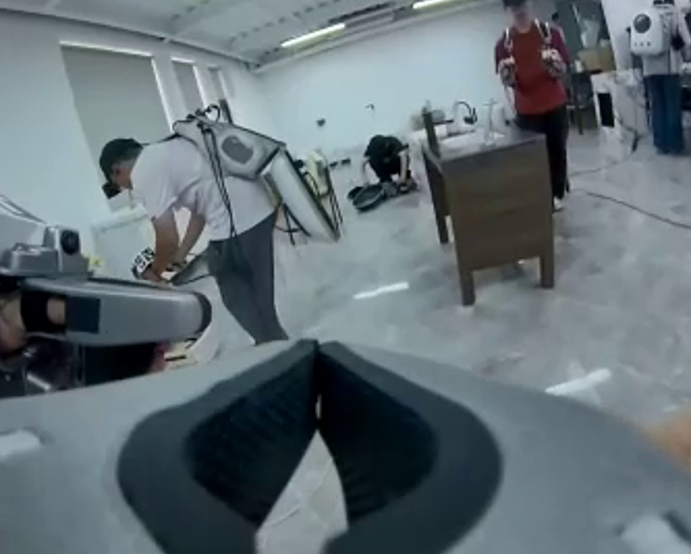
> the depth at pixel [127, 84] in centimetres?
264 cm
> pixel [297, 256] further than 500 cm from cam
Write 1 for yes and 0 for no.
0
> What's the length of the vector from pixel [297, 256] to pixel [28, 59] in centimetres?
295 cm
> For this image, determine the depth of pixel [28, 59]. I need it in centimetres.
135 cm
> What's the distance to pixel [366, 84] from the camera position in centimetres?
427 cm
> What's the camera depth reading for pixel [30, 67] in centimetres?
139 cm
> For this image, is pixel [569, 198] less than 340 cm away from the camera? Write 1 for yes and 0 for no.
1
